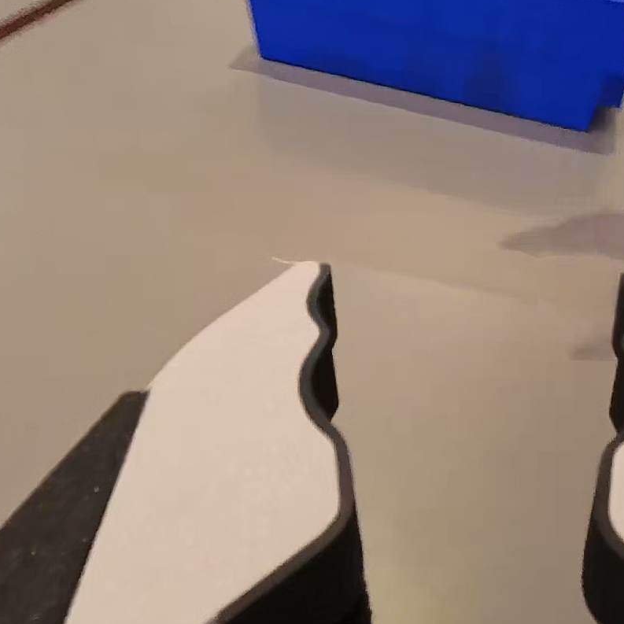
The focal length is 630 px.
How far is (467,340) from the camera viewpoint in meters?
0.311

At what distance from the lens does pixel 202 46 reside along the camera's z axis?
0.543 meters

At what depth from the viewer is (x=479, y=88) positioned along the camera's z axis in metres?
0.464

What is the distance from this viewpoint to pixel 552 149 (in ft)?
1.433

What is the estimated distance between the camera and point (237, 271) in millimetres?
355
